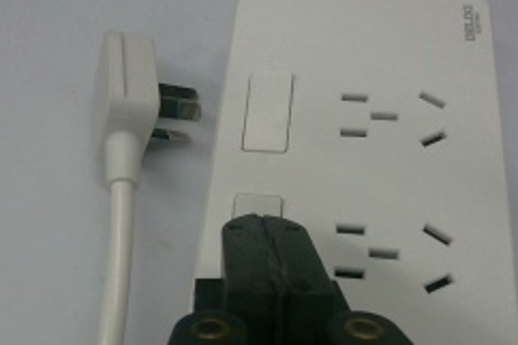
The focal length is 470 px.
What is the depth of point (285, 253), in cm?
8.6
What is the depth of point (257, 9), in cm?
16.1
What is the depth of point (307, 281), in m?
0.077
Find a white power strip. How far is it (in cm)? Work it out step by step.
Position in the image: (358, 151)
Edge pixels: (208, 203), (506, 203)
Span in the image = 506 − 208 = 298 px
Real span ≈ 8.3 cm
Depth = focal length × real span / span in the image = 470 × 8.3 / 298 = 13.1 cm
